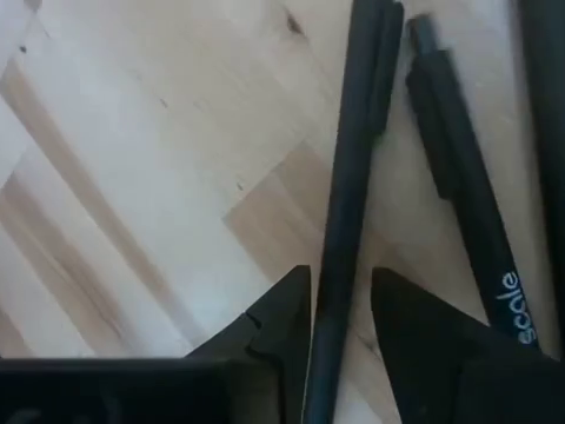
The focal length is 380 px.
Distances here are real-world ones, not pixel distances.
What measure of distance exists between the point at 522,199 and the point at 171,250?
106mm

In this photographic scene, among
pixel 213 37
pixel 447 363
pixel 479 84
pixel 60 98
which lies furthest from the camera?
pixel 60 98

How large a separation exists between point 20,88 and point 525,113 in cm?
16.5

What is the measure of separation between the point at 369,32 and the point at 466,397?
0.260 ft

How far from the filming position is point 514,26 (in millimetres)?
83

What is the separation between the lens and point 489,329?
0.216 ft

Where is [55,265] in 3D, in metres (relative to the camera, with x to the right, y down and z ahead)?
(-0.089, 0.021, 0.155)

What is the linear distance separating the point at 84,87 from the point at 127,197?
0.040m

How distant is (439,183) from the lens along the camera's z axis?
0.090 metres

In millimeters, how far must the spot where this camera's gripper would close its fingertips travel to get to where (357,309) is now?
10

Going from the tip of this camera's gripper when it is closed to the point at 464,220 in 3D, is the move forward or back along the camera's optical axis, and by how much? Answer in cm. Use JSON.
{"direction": "back", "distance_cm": 2.0}

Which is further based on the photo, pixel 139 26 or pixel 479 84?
pixel 139 26

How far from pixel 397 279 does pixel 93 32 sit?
122mm

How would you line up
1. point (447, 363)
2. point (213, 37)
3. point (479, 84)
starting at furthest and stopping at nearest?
1. point (213, 37)
2. point (479, 84)
3. point (447, 363)

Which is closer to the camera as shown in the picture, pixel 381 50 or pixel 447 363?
pixel 447 363

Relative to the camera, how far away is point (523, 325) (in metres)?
0.086

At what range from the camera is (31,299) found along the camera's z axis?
165 mm

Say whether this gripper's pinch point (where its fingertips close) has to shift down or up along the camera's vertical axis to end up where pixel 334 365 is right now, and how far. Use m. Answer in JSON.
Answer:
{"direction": "down", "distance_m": 0.025}

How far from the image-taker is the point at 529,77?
0.082 metres

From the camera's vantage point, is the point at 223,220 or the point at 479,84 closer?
the point at 479,84

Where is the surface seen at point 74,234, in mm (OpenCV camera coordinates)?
(-78, 9, 148)

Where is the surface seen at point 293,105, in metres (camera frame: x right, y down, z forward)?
(0.003, -0.030, 0.106)

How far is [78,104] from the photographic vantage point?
5.36 inches

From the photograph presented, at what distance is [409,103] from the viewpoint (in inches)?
3.71

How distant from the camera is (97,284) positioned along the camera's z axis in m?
0.149

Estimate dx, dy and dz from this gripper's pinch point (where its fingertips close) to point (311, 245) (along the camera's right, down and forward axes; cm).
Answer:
(-0.9, -0.9, 0.4)

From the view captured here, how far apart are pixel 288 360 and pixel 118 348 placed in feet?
0.365
